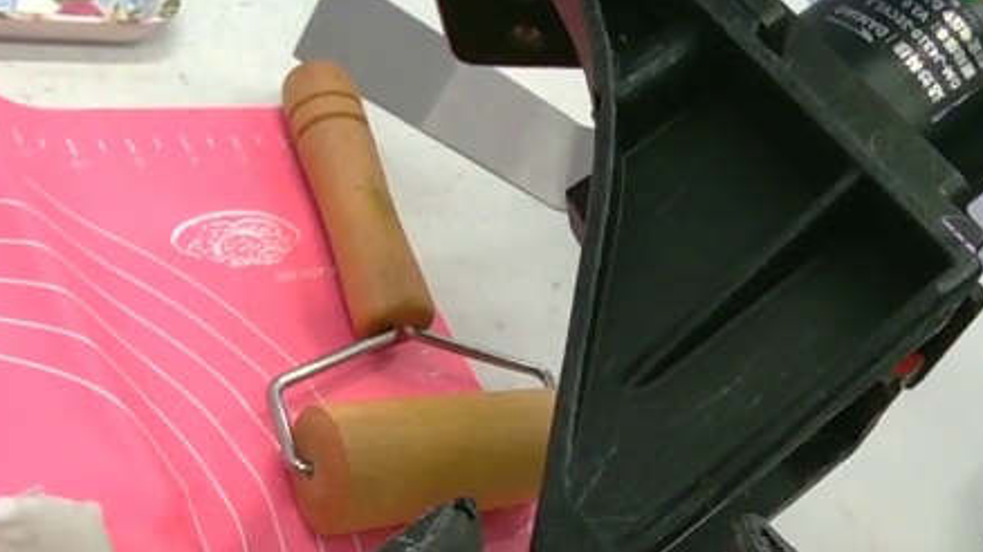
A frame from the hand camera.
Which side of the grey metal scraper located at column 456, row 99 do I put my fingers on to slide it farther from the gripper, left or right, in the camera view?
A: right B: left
A
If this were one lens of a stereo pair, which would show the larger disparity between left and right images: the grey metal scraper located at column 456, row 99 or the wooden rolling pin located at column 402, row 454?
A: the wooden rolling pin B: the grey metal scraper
A
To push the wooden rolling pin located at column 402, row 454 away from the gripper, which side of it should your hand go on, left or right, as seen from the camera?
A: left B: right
B
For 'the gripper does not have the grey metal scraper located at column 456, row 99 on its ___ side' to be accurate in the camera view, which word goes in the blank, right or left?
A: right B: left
A
